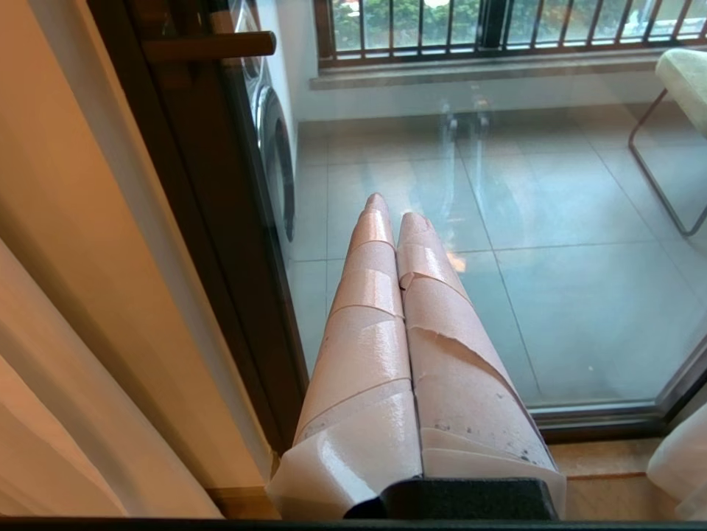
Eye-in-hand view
Input: How far apart are the spot at pixel (155, 459) and the spot at pixel (122, 220) in real space, point to point? Tell me briefly.
Output: approx 34.4 centimeters
Input: Out of the spot at pixel (122, 220) and the spot at pixel (190, 388), which one is the farther away? Tell me briefly.
Output: The spot at pixel (190, 388) is further away.
Input: What depth does the camera see the spot at pixel (155, 459) at? Tell me briefly.
Output: 59.3 centimeters.
Input: how far away is the spot at pixel (99, 161) from the camera in this shot
Tell me briefly.
Output: Looks like 36.5 centimeters.
Input: how about the spot at pixel (239, 288), is it farther than 80 centimeters from the camera
Output: No.
Input: Judging from the image, how far is the spot at pixel (24, 312) from the spot at pixel (99, 161)? Tell me briefly.
Output: Around 13.7 centimeters, point to point.
Input: How far does the spot at pixel (127, 25) lie from the point of view of this shot? Tell me briefly.
Output: It's 36.4 centimeters away.
